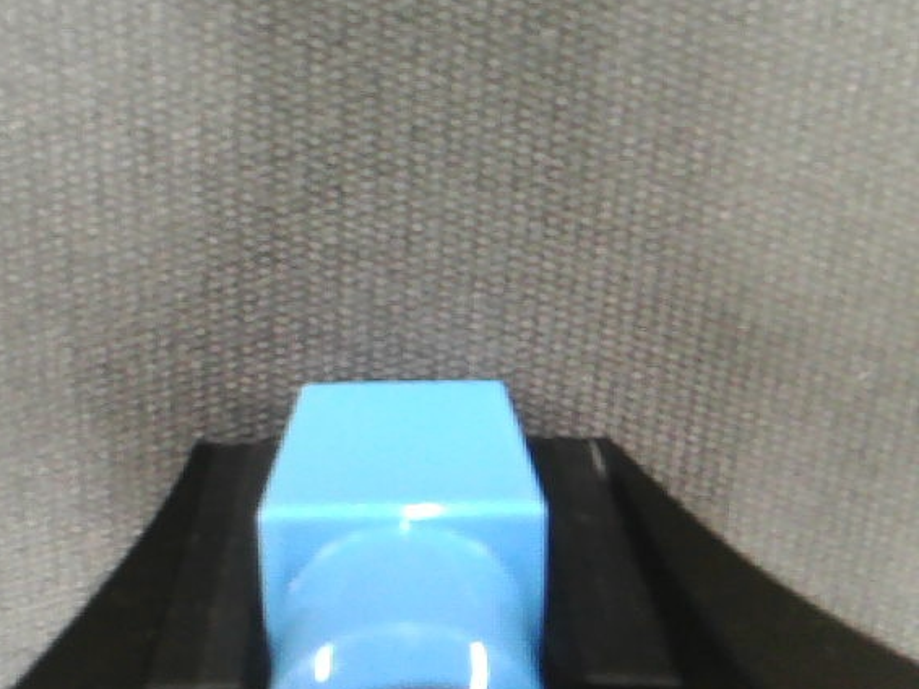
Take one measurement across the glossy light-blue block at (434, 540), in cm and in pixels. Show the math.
Physical size ≈ 3.0 cm
Edge pixels: (258, 540), (546, 540)
Apparent size = 546 - 258 = 288 px
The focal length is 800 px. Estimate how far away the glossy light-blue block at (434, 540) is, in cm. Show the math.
Depth = focal length * physical size / apparent size = 800 * 3.0 / 288 = 8.3 cm
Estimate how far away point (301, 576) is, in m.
0.080
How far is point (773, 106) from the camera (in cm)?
10.8
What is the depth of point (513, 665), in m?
0.068
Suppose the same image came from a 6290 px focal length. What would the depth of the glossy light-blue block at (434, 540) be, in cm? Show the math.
Depth = focal length * physical size / apparent size = 6290 * 3.0 / 288 = 65.5 cm
